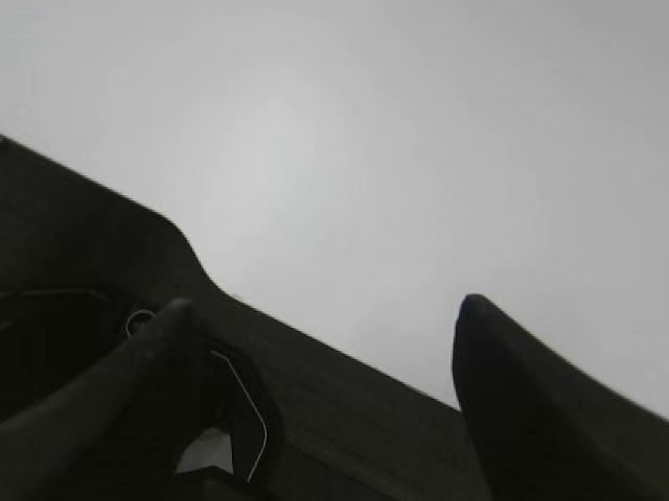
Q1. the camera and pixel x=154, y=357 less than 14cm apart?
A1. Yep.

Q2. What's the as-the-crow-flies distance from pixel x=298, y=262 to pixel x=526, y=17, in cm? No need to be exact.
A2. 22

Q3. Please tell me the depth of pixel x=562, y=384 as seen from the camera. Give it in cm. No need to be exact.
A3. 8

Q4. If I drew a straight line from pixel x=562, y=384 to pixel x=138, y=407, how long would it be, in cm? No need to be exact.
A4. 7

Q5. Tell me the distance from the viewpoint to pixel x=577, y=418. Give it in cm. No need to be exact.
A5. 7

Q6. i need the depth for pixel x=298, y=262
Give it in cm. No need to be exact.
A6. 30

